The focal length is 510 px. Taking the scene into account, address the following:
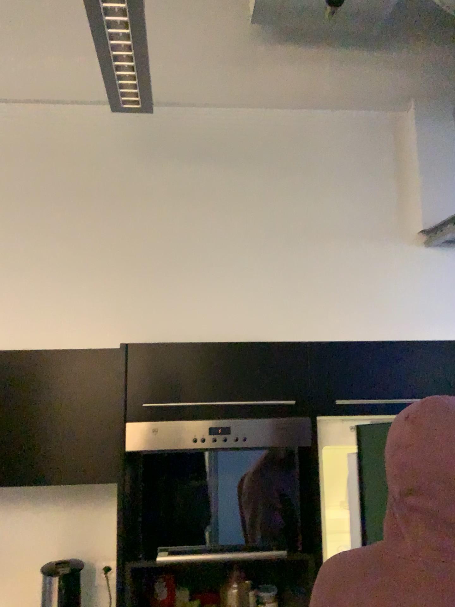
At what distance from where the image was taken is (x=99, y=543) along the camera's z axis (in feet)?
6.51

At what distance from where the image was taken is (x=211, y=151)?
89.3 inches

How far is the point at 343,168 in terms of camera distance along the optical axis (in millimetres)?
2311

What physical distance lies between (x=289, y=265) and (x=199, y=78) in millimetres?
952

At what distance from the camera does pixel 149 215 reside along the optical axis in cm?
219

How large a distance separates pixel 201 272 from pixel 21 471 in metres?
1.02

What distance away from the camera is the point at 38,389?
1.71 m

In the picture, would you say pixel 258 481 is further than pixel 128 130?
No

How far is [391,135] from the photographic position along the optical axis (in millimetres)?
2354

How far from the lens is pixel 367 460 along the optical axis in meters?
1.10

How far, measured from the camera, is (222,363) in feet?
5.01

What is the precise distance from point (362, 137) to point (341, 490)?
1632 millimetres

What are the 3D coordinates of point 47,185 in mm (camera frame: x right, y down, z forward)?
(-768, -480, 2168)

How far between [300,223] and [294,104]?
1.84 feet

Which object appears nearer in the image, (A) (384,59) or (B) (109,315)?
(B) (109,315)

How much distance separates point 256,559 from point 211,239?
4.18 feet

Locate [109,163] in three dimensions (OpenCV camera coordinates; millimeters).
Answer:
(-513, -581, 2207)

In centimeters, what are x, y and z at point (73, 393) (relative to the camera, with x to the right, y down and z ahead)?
(-52, 33, 171)

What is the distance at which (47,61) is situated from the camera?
2.24 meters

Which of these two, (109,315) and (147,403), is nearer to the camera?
(147,403)

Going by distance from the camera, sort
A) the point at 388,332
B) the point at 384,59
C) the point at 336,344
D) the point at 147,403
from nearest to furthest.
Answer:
the point at 147,403, the point at 336,344, the point at 388,332, the point at 384,59

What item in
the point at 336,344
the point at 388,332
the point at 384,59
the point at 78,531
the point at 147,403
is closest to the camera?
the point at 147,403

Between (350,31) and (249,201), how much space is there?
0.86 m
